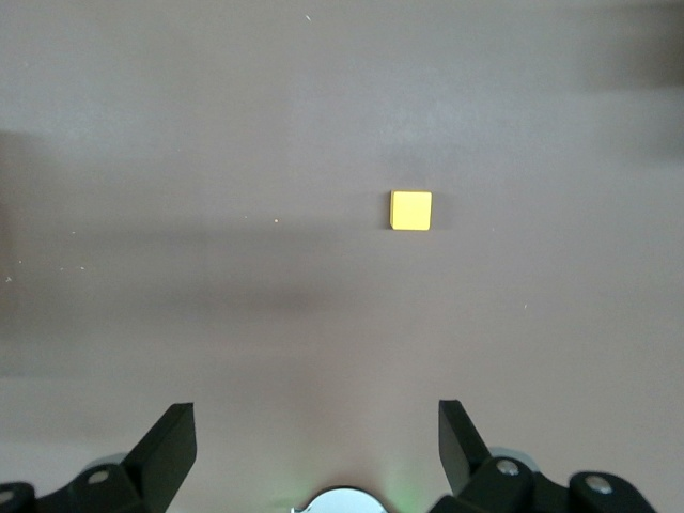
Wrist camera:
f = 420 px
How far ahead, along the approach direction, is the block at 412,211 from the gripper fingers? around 395 mm
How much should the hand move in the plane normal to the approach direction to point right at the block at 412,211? right by 104 mm and up by 77 mm
